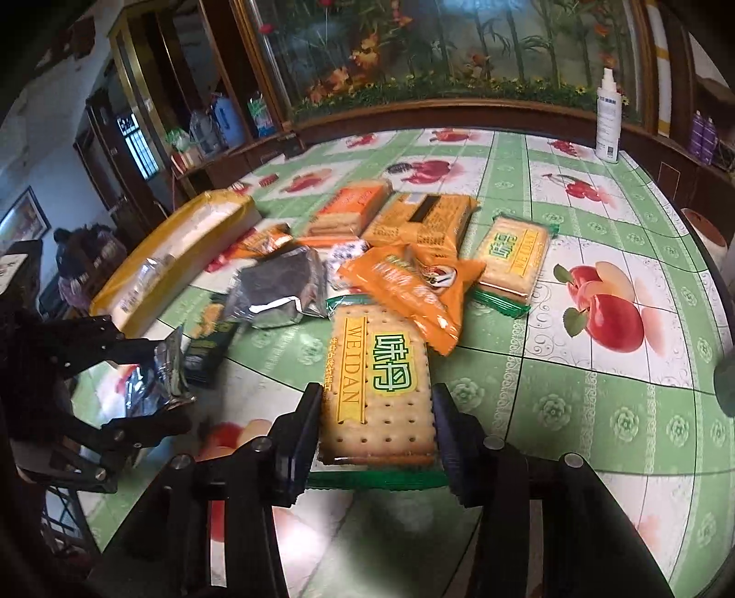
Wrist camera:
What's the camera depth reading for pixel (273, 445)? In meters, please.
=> 0.075 m
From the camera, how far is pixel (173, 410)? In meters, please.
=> 0.127 m
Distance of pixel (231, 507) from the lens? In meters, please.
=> 0.050 m
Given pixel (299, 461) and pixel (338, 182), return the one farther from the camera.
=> pixel (338, 182)
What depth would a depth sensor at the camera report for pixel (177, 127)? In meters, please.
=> 1.308 m
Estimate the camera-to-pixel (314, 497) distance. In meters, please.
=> 0.122 m
